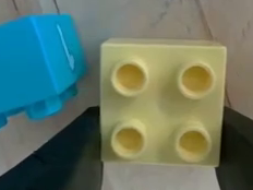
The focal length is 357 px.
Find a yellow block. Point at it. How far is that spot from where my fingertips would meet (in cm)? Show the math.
Where the fingertips would meet: at (165, 127), depth ≈ 10.9 cm
Yellow block: at (163, 99), depth ≈ 8.7 cm
Forward = object depth - fingertip depth = 8.7 - 10.9 = -2.2 cm
Right of the fingertips ≈ -0.3 cm
Down from the fingertips ≈ -1.0 cm
Straight-line distance = √(forward² + right² + down²) = √((-2.2)² + (-0.3)² + (-1.0)²) = 2.4 cm
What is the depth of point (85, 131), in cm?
8.6
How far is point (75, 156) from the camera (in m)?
0.07
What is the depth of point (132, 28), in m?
0.10
